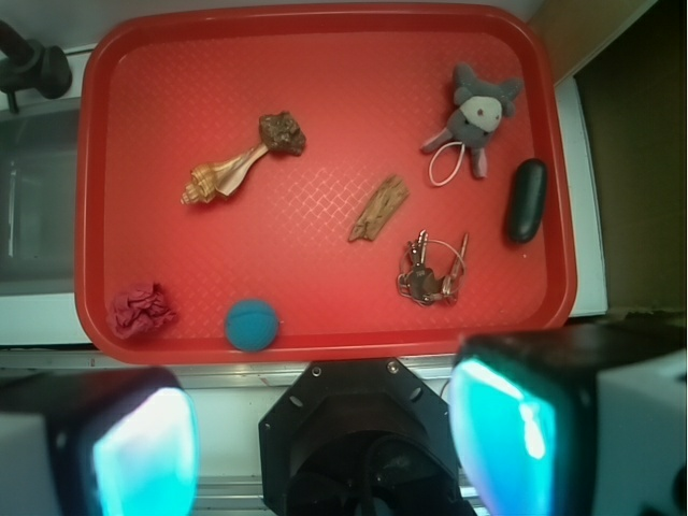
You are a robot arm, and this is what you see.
Prompt: From the camera, how far is the red tray at (321, 32)?
A: 0.30 m B: 0.07 m C: 0.14 m
Response: A

Prompt: Estimate depth: the seashell at (220, 177).
A: 0.14 m B: 0.04 m C: 0.07 m D: 0.28 m
Response: D

Prompt: What's the camera depth reading for the rock at (283, 131)?
A: 0.28 m B: 0.13 m
Response: A

Prompt: Say whether the spot at pixel (115, 109) is located less than 0.1 m from the camera that shot this.
A: Yes B: No
Response: B

